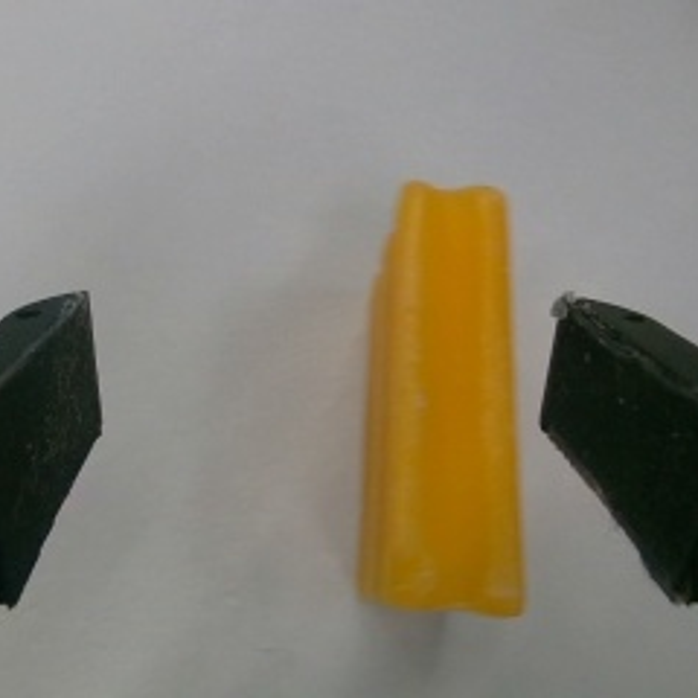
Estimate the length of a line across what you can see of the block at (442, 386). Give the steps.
Real size ≈ 10.6 cm
Edge pixels: (442, 190), (442, 609)
Size in pixels = 609 - 190 = 419 px
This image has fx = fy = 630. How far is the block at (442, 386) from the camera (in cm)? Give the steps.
Distance = focal length × real size / size in pixels = 630 × 10.6 / 419 = 15.9 cm
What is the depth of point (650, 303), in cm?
22.9
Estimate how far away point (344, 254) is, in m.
0.24
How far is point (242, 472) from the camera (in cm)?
21.0
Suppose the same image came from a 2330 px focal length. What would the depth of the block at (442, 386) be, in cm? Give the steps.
Distance = focal length × real size / size in pixels = 2330 × 10.6 / 419 = 58.9 cm
